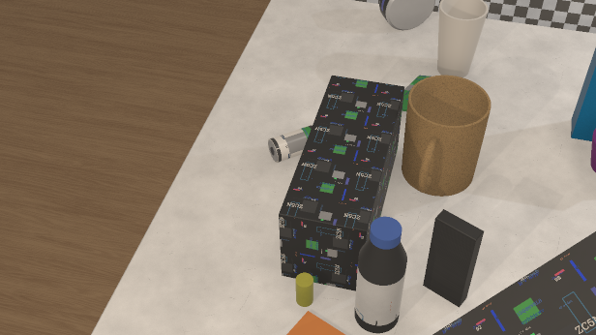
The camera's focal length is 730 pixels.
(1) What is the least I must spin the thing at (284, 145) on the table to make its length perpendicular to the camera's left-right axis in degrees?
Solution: 65°
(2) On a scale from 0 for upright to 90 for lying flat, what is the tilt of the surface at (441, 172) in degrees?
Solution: 1°
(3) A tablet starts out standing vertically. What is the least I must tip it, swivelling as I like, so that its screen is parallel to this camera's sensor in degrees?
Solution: 45°
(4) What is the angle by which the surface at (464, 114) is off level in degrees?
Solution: 89°
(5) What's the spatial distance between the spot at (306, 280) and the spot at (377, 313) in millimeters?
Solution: 86 mm
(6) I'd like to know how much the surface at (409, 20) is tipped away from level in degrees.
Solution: 90°
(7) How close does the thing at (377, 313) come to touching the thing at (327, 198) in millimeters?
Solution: 8 mm
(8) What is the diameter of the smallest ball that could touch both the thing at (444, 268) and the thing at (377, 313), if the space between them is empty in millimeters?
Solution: 42 mm
